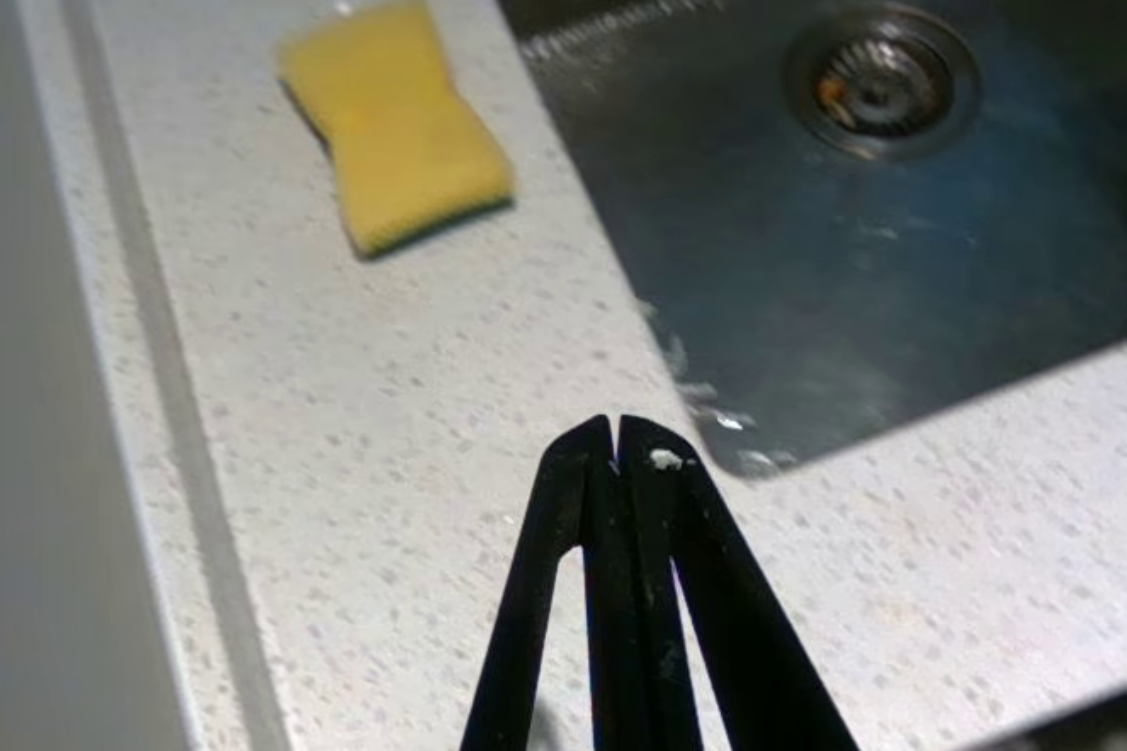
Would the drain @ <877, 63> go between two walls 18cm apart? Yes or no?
Yes.

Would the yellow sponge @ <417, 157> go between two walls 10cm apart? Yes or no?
Yes.

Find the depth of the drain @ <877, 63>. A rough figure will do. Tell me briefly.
The drain @ <877, 63> is at a depth of 69cm.

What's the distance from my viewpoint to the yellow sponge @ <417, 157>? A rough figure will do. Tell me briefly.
Looking through the camera, the yellow sponge @ <417, 157> is about 39cm away.

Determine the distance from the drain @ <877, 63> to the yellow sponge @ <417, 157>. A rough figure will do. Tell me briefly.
The direct distance between the drain @ <877, 63> and the yellow sponge @ <417, 157> works out to 43cm.

